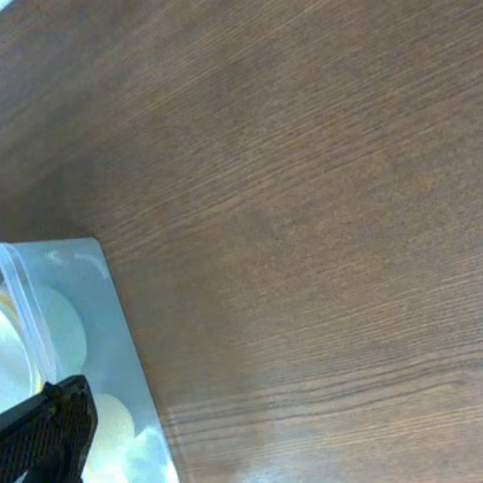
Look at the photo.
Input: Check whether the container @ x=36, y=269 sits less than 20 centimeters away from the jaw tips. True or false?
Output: false
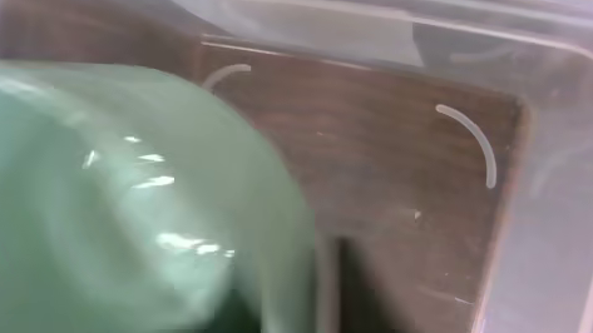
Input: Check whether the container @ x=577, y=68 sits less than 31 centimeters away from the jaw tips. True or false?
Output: true
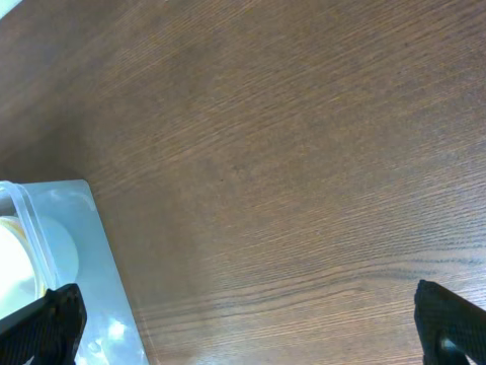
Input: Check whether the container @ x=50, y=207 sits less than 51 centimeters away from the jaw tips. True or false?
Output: true
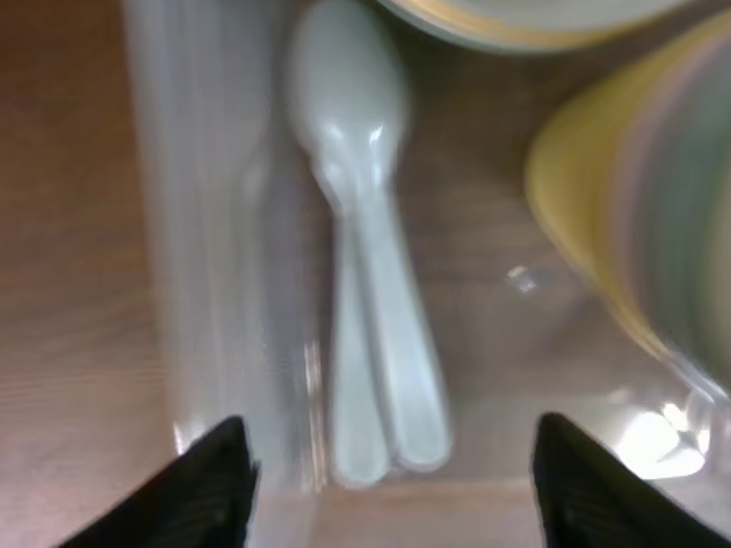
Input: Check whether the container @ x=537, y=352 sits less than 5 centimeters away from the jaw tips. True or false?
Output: false
